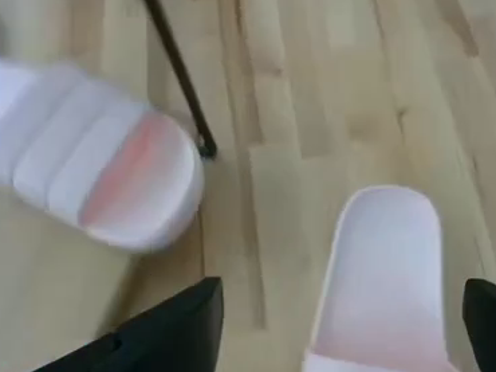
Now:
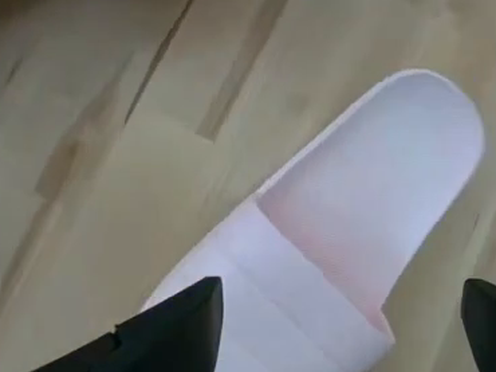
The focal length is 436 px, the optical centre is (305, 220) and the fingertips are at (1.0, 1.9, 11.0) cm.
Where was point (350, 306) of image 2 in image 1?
out of view
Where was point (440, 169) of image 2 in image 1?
[417, 240]
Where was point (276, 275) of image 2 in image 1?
out of view
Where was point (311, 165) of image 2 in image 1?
[335, 298]
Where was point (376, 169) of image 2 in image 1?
[376, 271]
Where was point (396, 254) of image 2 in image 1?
[428, 317]
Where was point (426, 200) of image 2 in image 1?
[423, 265]
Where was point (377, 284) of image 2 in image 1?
[430, 348]
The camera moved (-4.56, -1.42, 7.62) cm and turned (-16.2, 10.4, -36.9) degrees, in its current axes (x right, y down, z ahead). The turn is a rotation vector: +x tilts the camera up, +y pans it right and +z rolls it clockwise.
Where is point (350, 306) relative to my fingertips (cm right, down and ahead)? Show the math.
Match in image 1: out of view, so can't triangulate
Depth by eye ≈ 19.4 cm
Right of the camera = (x - centre x) × depth / focal length = (350 - 305) × 19.4 / 436 = 2.0 cm
Down from the camera = (y - centre y) × depth / focal length = (306 - 220) × 19.4 / 436 = 3.8 cm
From the fingertips = (right, down, depth) - fingertips = (2.0, 3.8, 19.4) - (1.0, 1.9, 11.0) = (1.0, 1.9, 8.4) cm
Between the fingers? no
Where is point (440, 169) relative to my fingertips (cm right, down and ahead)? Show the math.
Match in image 1: (417, 240)
Lens distortion: small
Corrected for the turn = (417, 240) rotated by (16.2, -10.4, 36.9) degrees = (346, 163)
Disparity in x = 346 - 440 = -94 px
Pixels from centre = 346 - 305 = 41 px
Depth = (focal length × move right - pixels from centre × move ahead) / disparity = (436 × (-4.56) - 41 × 7.62) / (-94) = (-1988.16 - 312.42) / (-94) = -2300.58 / (-94) = 24.5 cm
Right of the camera = (x - centre x) × depth / focal length = (440 - 305) × 24.5 / 436 = 7.6 cm
Down from the camera = (y - centre y) × depth / focal length = (169 - 220) × 24.5 / 436 = -2.9 cm
From the fingertips = (right, down, depth) - fingertips = (7.6, -2.9, 24.5) - (1.0, 1.9, 11.0) = (6.6, -4.8, 13.5) cm
Between the fingers? no
